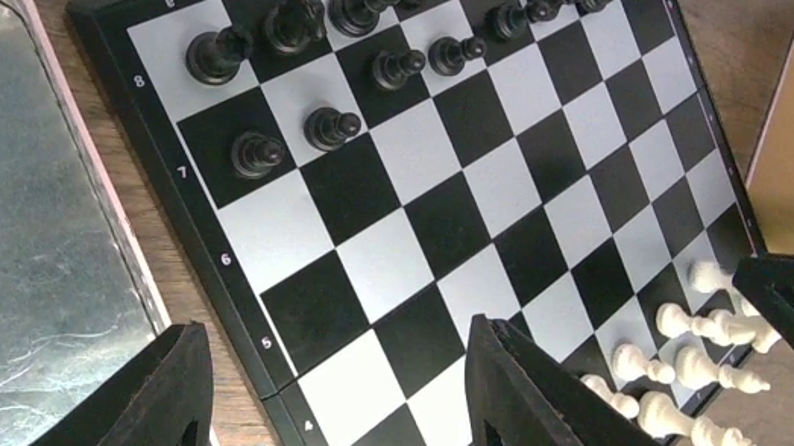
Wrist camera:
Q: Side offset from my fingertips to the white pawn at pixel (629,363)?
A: Around 13.1 cm right.
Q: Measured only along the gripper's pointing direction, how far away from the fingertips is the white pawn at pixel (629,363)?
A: That'd be 12.7 cm.
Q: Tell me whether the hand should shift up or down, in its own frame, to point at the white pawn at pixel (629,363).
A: It's down in the gripper's frame.
